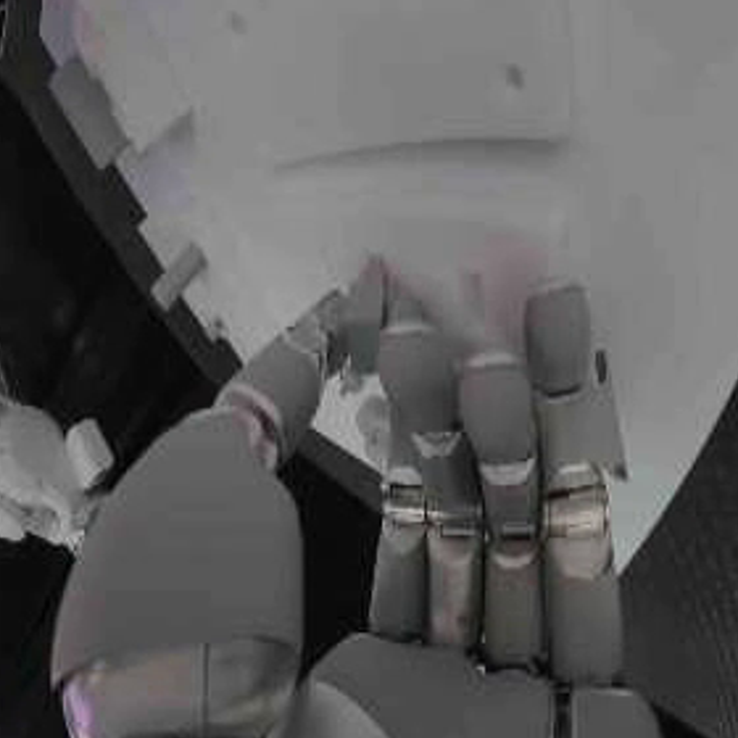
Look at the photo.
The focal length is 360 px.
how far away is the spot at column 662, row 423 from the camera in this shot I'd estimate 92 mm.
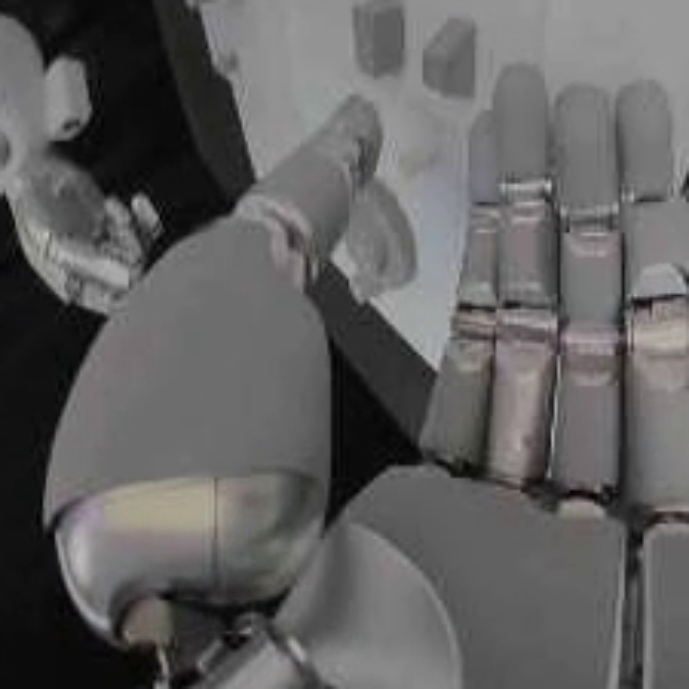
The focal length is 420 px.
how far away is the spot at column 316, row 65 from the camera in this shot I'd estimate 210 mm.
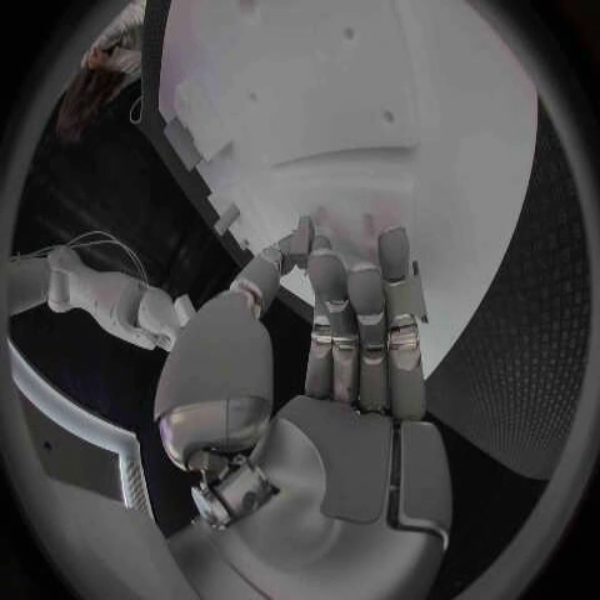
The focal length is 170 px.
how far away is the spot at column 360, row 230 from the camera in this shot I'd estimate 103 mm.
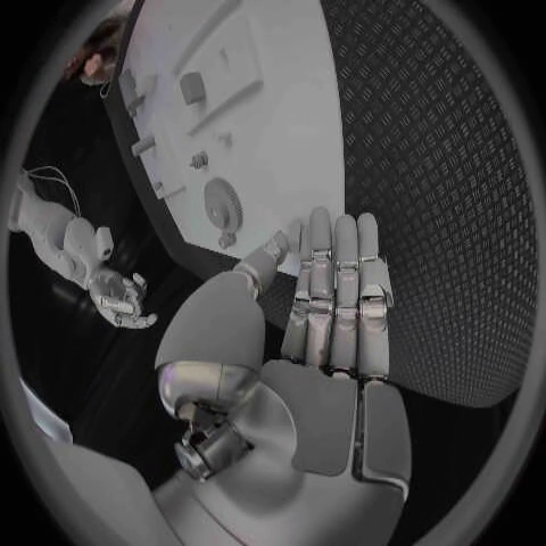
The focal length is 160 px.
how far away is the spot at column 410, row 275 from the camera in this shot I'd estimate 114 mm.
